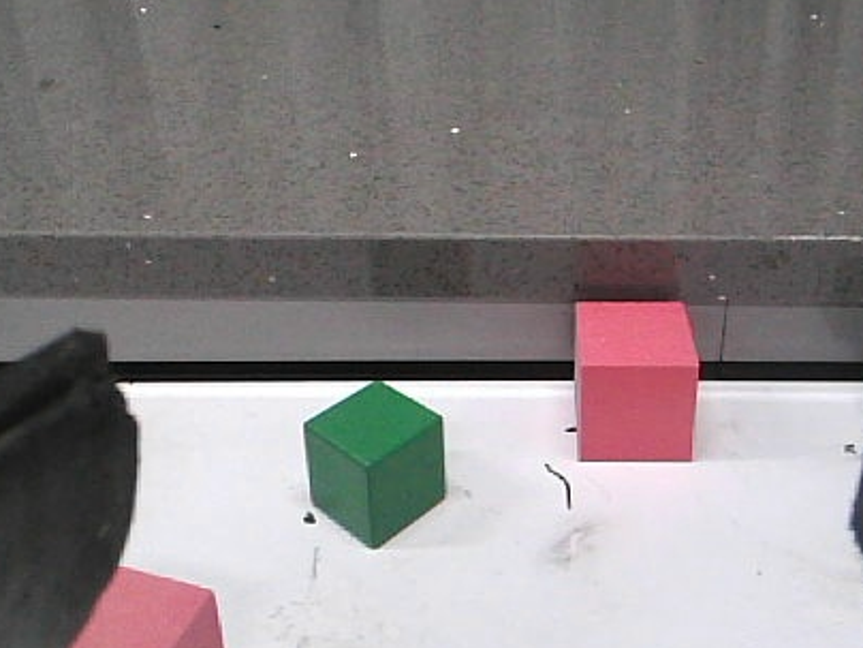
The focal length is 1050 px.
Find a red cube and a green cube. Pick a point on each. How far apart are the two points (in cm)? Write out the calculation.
Red cube: at (635, 345), depth ≈ 53.0 cm
Green cube: at (374, 448), depth ≈ 47.6 cm
Offset in the image plane ≈ 13.0 cm
Depth offset = 53.0 - 47.6 = 5.4 cm
Distance = sqrt(offset in the image plane^2 + depth offset^2) = sqrt(13.0^2 + 5.4^2) = 14.1 cm
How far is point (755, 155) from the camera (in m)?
0.662
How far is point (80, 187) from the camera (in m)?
0.622
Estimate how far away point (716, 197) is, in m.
0.605
